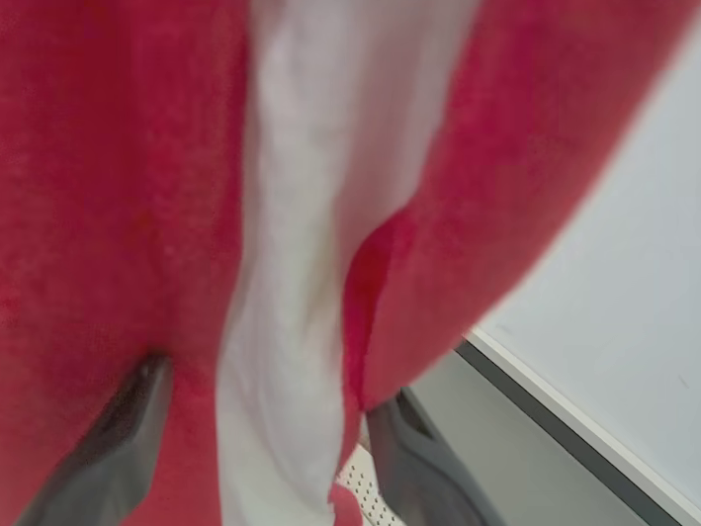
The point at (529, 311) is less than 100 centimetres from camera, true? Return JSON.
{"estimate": true}
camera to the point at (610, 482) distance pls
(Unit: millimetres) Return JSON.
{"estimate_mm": 626}
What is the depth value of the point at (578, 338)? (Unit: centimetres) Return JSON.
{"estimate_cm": 67.3}
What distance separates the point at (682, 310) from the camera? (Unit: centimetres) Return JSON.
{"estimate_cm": 55.0}
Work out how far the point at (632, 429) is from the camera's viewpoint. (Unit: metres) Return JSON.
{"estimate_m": 0.644}
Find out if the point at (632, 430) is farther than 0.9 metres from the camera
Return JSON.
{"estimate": false}
